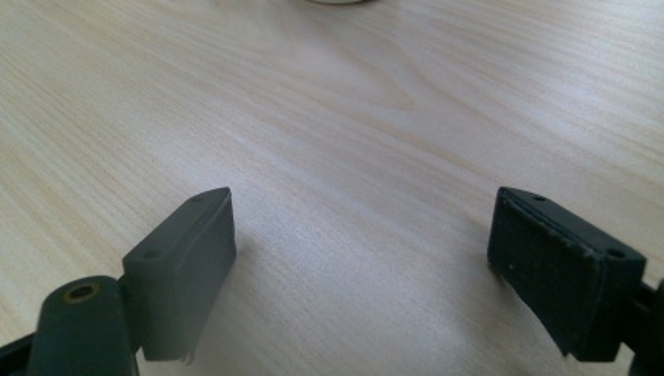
The photo places point [422, 235] at a depth of 10.7 centimeters.
Measured in 3D, the distance from point [422, 235] to point [390, 273] is 1.6 centimeters.
Point [303, 146] appears at a camera distance of 12.4 centimeters.
From the lens, point [390, 273] is about 10.2 centimeters away.
The camera is separated from point [350, 82] by 13.9 centimeters.
Going straight from point [350, 82] to point [633, 28] covers 13.3 centimeters.
Relative to the camera, point [373, 318] sits at a depth of 9.6 centimeters.
Along the camera's viewing axis, point [633, 28] is 15.3 centimeters out.
